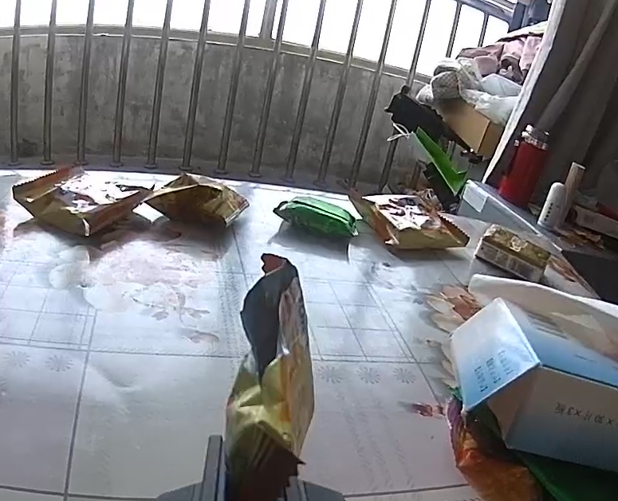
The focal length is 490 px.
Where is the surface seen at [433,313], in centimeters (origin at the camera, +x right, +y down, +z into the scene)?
(9.8, 4.7, 37.4)

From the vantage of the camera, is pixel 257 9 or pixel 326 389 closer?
pixel 326 389

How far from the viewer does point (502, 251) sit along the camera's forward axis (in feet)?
1.591

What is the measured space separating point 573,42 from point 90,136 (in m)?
1.767

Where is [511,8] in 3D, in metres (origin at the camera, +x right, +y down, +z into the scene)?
(0.968, -1.159, 1.966)

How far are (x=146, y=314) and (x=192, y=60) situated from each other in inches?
70.35

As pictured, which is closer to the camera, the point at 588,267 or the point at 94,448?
the point at 94,448

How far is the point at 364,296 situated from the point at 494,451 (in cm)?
22.7

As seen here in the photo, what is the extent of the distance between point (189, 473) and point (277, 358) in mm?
121

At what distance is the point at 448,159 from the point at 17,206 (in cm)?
125.6

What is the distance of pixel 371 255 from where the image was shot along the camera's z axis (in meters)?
0.440

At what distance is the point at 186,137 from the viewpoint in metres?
1.984

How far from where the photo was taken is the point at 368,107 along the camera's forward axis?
82.69 inches

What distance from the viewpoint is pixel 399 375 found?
29.2 cm

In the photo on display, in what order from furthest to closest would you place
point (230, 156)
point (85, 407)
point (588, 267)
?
point (230, 156)
point (588, 267)
point (85, 407)

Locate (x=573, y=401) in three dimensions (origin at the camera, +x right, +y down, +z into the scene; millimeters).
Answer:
(88, 44, 138)

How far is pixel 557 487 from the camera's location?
0.435ft

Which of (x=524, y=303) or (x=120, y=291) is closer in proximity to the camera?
(x=524, y=303)

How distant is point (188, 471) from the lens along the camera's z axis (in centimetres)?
19.3

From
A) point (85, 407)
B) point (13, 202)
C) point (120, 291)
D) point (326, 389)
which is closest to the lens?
point (85, 407)

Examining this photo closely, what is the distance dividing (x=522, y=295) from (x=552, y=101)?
3.598 feet

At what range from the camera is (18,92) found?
66.57 inches

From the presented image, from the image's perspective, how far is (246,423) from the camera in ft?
0.296
